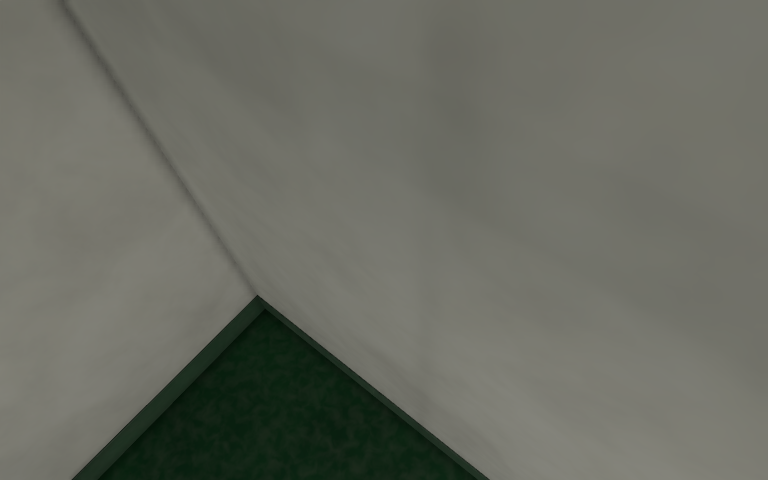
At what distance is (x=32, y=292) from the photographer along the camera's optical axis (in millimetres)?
1088

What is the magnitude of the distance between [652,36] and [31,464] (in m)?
1.846

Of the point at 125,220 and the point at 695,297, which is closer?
the point at 695,297

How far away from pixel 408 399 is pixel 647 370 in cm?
102.1

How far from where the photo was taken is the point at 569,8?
0.870ft

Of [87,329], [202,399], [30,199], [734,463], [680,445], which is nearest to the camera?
[734,463]

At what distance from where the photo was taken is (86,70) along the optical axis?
0.937 meters

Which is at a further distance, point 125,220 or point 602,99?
point 125,220

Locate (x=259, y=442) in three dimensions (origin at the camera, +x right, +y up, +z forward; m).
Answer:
(-0.473, -0.769, 1.687)

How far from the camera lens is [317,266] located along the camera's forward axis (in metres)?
1.003

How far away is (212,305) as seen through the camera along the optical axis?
168.7 cm

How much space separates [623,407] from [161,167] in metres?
1.182

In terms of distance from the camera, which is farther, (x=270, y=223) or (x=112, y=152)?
(x=112, y=152)

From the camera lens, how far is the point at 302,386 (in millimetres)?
1793

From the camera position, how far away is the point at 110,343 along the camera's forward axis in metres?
1.373

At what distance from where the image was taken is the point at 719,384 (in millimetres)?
415

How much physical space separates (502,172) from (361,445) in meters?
1.520

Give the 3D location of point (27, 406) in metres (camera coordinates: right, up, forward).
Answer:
(-0.999, -0.467, 1.245)

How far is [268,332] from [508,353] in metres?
1.453

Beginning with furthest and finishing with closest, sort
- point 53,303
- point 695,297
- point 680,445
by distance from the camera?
point 53,303 > point 680,445 > point 695,297

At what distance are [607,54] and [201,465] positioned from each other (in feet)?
6.128

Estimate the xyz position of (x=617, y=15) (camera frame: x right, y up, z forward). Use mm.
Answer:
(132, 127, 251)

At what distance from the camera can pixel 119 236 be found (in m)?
1.206
